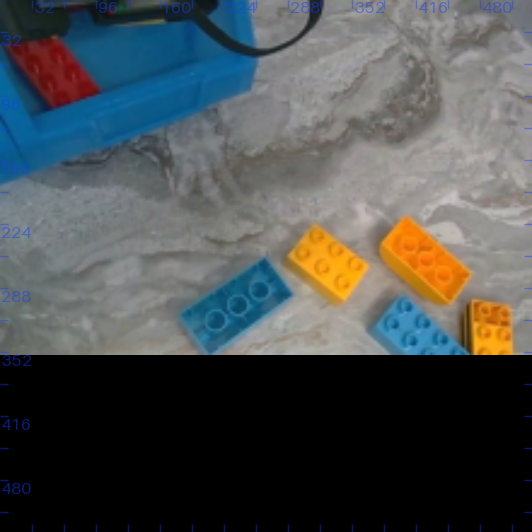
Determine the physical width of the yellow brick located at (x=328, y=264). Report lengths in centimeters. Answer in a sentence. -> The breadth of the yellow brick located at (x=328, y=264) is about 3.3 centimetres.
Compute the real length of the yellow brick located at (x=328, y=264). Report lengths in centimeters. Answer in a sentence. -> A ruler laid along the yellow brick located at (x=328, y=264) would read about 4.8 centimetres.
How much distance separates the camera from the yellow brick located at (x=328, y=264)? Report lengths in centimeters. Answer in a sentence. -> Judging by eye, the yellow brick located at (x=328, y=264) is 32.2 centimetres from the camera.
